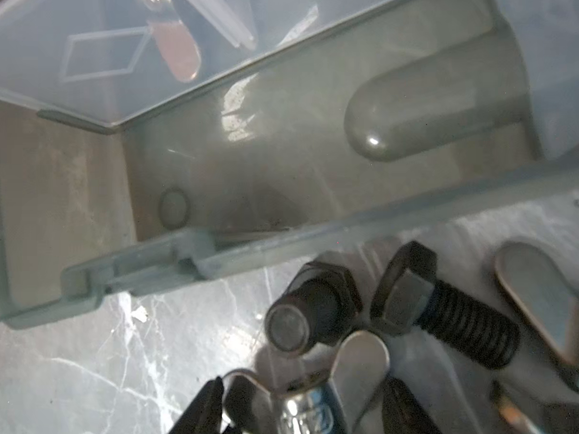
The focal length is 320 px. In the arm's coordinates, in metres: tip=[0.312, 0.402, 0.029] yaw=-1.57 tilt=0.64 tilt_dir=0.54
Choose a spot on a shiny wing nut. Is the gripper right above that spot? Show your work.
Shiny wing nut: pixel (312, 414)
Going straight down, the gripper lands at: (300, 396)
Gap right in the picture ≈ 0.004 m
Gap up in the picture ≈ -0.003 m
Picture right, in the arm's axes = (cos(yaw), sin(yaw)) = (cos(-1.57), sin(-1.57)) = (0.001, -1.000)
Picture up, in the arm's axes = (-sin(yaw), cos(yaw)) = (1.000, 0.001)
Move = gap right × picture right + gap up × picture up = 0.004 × (0.001, -1.000) + (-0.003) × (1.000, 0.001) = (-0.003, -0.004) m
New position = tip + move = (0.312, 0.402) + (-0.003, -0.004) = (0.309, 0.398) m
Distance to move = √((-0.003)² + (-0.004)²) = 0.005 m
Lined up (within 0.02 m)? 0.005 < 0.02, so yes
